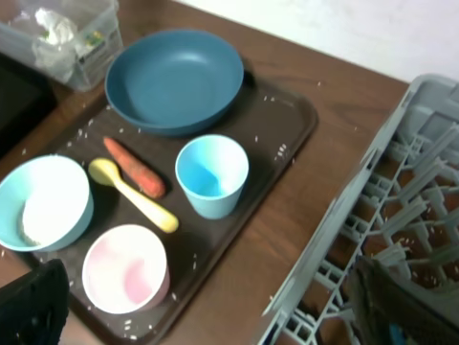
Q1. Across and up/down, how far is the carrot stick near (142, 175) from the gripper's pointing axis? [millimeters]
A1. left by 77 and down by 97

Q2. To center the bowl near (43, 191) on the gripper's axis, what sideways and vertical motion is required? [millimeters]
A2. left by 212 and down by 123

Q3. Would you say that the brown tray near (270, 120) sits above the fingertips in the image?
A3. yes

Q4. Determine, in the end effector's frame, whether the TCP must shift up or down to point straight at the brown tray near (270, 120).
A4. down

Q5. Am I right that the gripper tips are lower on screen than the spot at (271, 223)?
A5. yes

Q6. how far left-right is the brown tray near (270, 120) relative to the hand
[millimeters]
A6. right by 96

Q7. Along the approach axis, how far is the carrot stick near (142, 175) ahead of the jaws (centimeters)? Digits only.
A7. 28

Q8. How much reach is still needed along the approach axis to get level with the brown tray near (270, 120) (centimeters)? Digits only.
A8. 37

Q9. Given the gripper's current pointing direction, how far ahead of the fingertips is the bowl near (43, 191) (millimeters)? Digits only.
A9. 288

